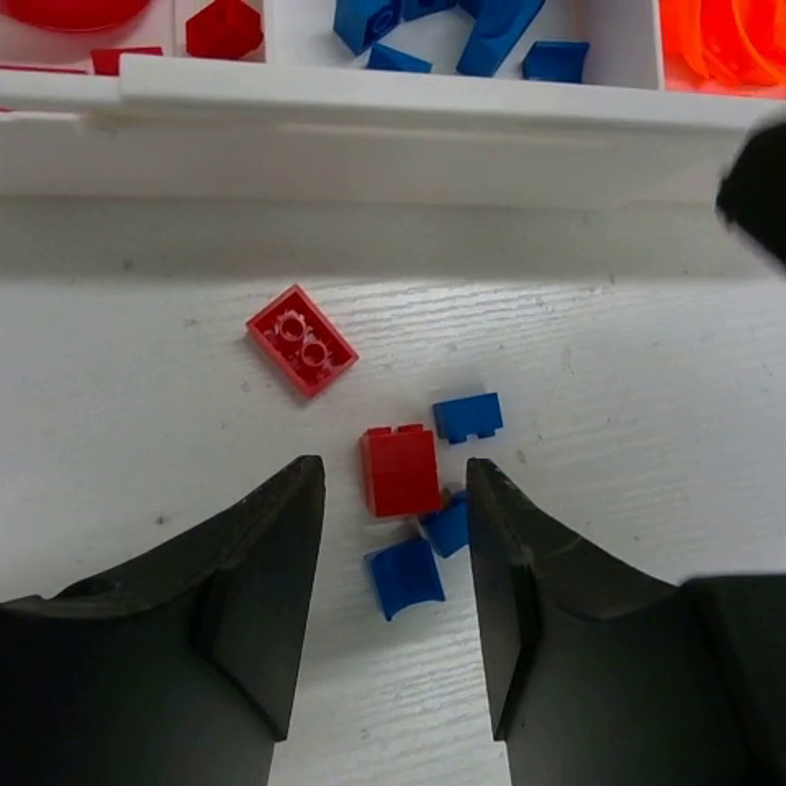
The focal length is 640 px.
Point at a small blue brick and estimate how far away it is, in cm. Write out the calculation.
Location: (385, 58)
Edges: (371, 56), (426, 60)
Apparent size = √((426 − 371)² + (60 − 56)²) = 55 px
Actual size ≈ 1.4 cm
Distance from the camera = focal length × actual size / apparent size = 640 × 1.4 / 55 = 16.3 cm
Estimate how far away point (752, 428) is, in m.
0.19
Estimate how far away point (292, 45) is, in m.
0.16
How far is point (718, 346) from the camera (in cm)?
19.1
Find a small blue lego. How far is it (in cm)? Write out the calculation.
Location: (403, 572)
Edges: (376, 588), (436, 566)
Apparent size = √((436 − 376)² + (588 − 566)²) = 64 px
Actual size ≈ 1.6 cm
Distance from the camera = focal length × actual size / apparent size = 640 × 1.6 / 64 = 16.0 cm
